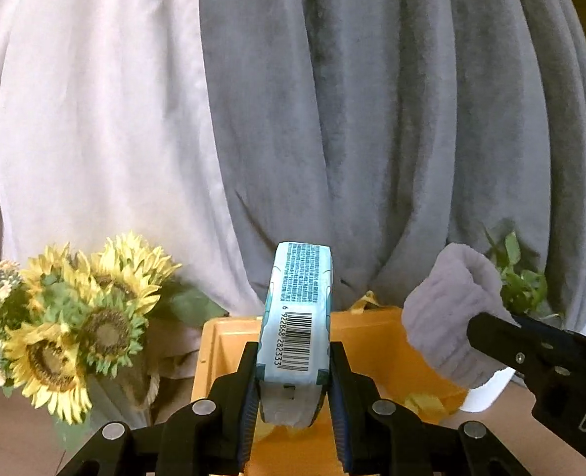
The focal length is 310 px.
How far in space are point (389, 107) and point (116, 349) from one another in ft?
1.53

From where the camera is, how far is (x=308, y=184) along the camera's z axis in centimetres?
38.1

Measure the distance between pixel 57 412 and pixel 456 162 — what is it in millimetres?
629

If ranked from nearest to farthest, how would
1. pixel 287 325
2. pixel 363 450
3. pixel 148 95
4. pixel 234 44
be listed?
1. pixel 363 450
2. pixel 287 325
3. pixel 148 95
4. pixel 234 44

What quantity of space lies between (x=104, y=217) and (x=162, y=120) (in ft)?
0.52

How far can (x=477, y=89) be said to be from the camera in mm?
383

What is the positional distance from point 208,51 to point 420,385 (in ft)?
1.81

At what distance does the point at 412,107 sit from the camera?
1.252 feet

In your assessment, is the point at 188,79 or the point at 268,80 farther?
the point at 188,79

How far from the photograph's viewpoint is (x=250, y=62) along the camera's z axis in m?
0.35

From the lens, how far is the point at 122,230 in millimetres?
381

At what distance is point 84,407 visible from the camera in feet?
0.58

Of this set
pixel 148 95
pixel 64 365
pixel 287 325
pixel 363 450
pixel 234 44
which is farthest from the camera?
pixel 234 44

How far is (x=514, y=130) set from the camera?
356mm

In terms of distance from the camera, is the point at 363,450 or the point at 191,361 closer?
the point at 363,450

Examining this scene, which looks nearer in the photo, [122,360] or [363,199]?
[122,360]

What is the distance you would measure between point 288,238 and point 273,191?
0.07 metres

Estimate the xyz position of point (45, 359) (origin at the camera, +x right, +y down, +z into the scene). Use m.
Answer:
(-0.216, 0.097, 0.183)

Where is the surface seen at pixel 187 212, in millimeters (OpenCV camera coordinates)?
(-135, -35, 376)

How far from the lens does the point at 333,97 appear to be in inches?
14.43

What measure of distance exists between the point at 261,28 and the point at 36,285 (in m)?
0.38

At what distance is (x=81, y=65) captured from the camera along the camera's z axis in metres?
0.29

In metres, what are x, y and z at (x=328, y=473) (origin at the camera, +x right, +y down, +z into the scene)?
(0.042, 0.270, 0.273)
